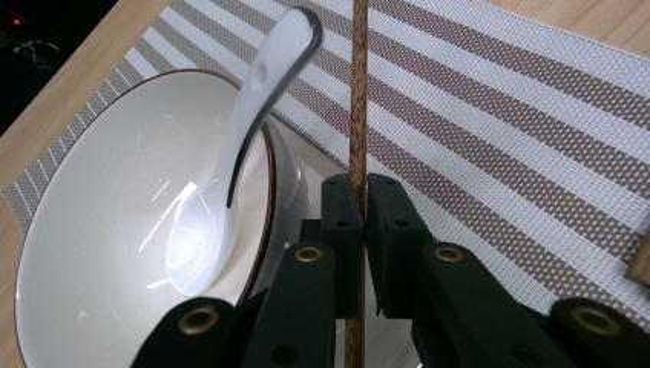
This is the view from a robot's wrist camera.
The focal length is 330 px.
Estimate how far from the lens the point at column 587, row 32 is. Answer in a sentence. The camera is 14.0cm from the point at column 587, row 32.
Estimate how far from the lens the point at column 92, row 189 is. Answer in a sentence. The camera is 14.3cm from the point at column 92, row 189.
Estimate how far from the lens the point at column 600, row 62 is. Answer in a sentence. The camera is 13.4cm from the point at column 600, row 62.
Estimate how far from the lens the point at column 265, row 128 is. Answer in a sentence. The camera is 10.1cm from the point at column 265, row 128.
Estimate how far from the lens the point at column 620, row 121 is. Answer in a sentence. The camera is 12.5cm from the point at column 620, row 121.
